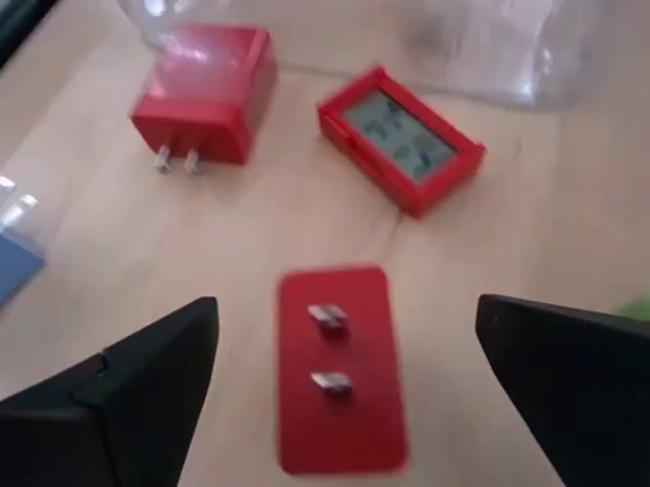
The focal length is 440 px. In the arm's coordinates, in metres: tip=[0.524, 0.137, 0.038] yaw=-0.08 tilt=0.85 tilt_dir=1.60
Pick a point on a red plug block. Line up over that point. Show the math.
Red plug block: pixel (339, 365)
Spot straight below the gripper: (355, 317)
Offset right in the image ≈ -0.004 m
Offset up in the image ≈ -0.013 m
Image right, in the arm's axes = (cos(yaw), sin(yaw)) = (cos(-0.08), sin(-0.08)) = (0.997, -0.080)
Image up, in the arm's axes = (-sin(yaw), cos(yaw)) = (0.080, 0.997)
Move = offset right × image right + offset up × image up = -0.004 × (0.997, -0.080) + (-0.013) × (0.080, 0.997) = (-0.005, -0.013) m
Target = tip + move = (0.524, 0.137) + (-0.005, -0.013) = (0.519, 0.124) m
Length of the move = √((-0.005)² + (-0.013)²) = 0.014 m
Lined up already (within 0.02 m)? 0.014 < 0.02, so yes
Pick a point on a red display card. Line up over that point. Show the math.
Red display card: pixel (402, 138)
Spot straight below the gripper: (355, 317)
Offset right in the image ≈ 0.021 m
Offset up in the image ≈ 0.084 m
Image right, in the arm's axes = (cos(yaw), sin(yaw)) = (cos(-0.08), sin(-0.08)) = (0.997, -0.080)
Image up, in the arm's axes = (-sin(yaw), cos(yaw)) = (0.080, 0.997)
Move = offset right × image right + offset up × image up = 0.021 × (0.997, -0.080) + 0.084 × (0.080, 0.997) = (0.028, 0.082) m
Target = tip + move = (0.524, 0.137) + (0.028, 0.082) = (0.552, 0.219) m
Length of the move = √(0.028² + 0.082²) = 0.087 m
Lined up already (within 0.02 m)? 0.087 ≥ 0.02, so no
